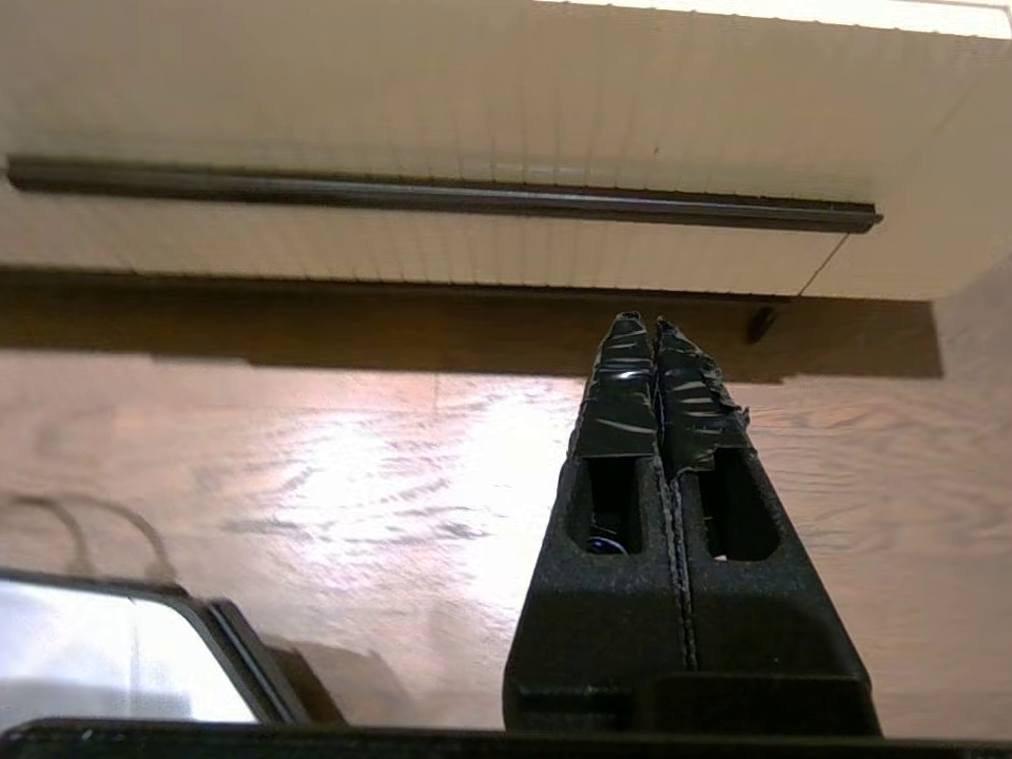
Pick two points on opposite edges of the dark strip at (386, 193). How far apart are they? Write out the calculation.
Real span ≈ 59.3 cm
Opposite edges: (2, 173), (879, 219)
Span in the image = √((879 - 2)² + (219 - 173)²) = 878 px
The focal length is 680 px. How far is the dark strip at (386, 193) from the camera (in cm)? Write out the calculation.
Distance = focal length × real span / span in the image = 680 × 59.3 / 878 = 45.9 cm
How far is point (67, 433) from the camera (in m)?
0.669
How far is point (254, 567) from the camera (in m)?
0.640
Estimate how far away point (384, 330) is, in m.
0.731
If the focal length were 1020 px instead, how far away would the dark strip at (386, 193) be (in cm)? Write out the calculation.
Distance = focal length × real span / span in the image = 1020 × 59.3 / 878 = 68.9 cm
